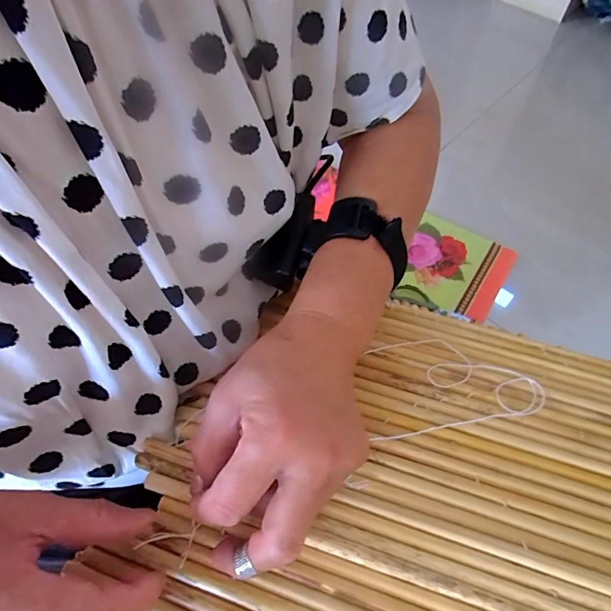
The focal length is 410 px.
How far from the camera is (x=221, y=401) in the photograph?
0.216m

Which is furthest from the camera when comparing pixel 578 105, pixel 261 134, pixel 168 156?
pixel 578 105

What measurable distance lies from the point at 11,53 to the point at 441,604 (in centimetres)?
29.3

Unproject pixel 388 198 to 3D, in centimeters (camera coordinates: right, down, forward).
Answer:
(6.1, -7.4, 29.4)

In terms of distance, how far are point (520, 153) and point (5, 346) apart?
76.10 inches

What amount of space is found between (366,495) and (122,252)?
191 millimetres

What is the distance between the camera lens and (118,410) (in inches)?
9.92

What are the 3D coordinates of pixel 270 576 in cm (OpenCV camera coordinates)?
(-1.8, 14.5, 20.8)

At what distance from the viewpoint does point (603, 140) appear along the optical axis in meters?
1.454

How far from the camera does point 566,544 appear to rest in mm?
216

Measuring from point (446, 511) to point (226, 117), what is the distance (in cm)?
25.1

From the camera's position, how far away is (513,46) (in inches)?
57.53

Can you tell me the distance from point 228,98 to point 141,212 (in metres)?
0.071

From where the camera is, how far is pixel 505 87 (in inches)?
60.75

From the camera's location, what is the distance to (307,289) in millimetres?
257

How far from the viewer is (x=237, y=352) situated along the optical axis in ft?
0.953

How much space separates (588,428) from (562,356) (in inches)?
2.49

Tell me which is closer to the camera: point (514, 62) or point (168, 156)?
point (168, 156)

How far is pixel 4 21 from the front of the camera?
143 mm

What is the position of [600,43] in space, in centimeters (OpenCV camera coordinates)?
(96.9, -84.5, 133.5)

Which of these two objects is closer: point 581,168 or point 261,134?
point 261,134

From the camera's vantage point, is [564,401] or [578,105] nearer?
[564,401]

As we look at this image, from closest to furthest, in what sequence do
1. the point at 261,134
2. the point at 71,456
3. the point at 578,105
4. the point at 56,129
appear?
the point at 56,129 → the point at 261,134 → the point at 71,456 → the point at 578,105
